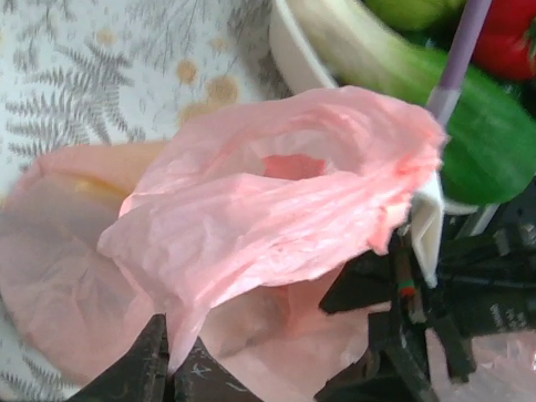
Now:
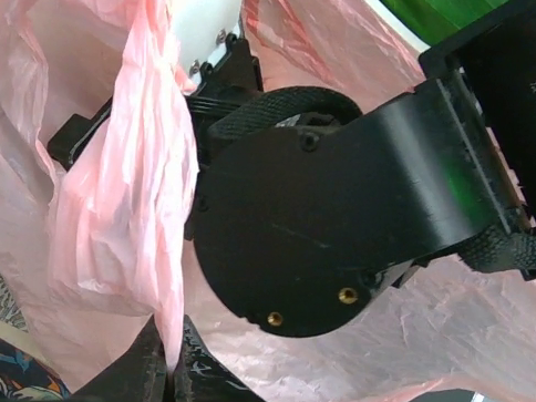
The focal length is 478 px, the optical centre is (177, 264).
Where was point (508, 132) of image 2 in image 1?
moved
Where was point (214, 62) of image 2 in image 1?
hidden
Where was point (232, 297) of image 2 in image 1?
moved
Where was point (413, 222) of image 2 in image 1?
moved
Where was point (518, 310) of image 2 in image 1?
out of view
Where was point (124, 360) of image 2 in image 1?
on the gripper
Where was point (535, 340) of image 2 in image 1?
out of view
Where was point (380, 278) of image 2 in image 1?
moved
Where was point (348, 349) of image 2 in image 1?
out of view
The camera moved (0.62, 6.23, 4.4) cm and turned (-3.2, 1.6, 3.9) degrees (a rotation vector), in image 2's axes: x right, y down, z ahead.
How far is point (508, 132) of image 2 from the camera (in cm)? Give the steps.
Match in image 1: it moved, so can't triangulate
Estimated depth: about 14.2 cm
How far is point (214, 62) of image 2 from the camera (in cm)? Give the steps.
Match in image 1: hidden, so can't triangulate
Estimated depth: about 20.7 cm
